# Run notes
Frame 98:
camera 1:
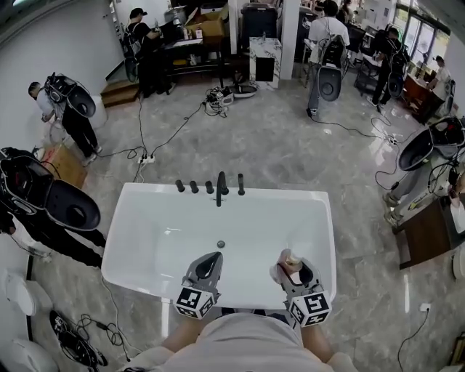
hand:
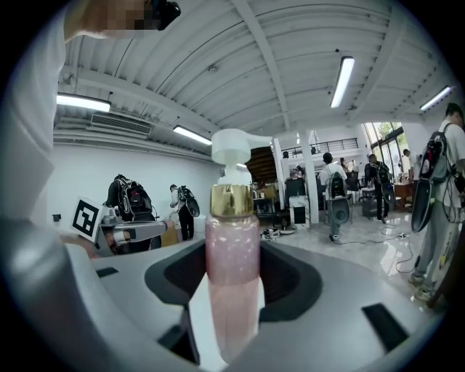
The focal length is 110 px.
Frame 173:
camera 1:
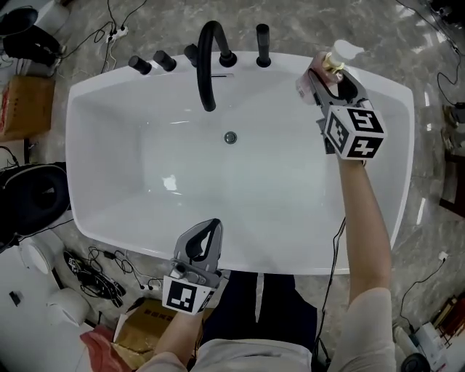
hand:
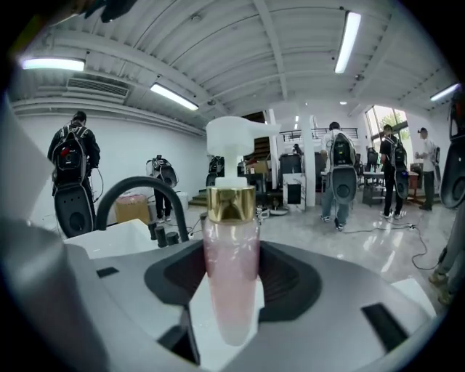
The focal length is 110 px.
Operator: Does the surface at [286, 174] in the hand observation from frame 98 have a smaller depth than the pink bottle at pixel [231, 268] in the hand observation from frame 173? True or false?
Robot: False.
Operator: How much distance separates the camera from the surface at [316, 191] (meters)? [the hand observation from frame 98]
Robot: 2.55 metres.
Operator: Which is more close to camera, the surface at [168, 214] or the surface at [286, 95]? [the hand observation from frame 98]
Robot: The surface at [286, 95].
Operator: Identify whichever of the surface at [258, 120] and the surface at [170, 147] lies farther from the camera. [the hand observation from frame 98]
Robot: The surface at [170, 147].
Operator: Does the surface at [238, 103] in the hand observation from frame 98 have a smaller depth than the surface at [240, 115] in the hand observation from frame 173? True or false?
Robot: True.
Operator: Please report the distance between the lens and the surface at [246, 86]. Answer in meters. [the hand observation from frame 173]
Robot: 2.02 metres.
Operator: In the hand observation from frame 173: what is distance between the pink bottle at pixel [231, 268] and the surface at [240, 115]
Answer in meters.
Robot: 3.71 metres.
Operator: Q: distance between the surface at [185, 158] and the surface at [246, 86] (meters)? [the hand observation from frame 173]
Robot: 2.94 metres.
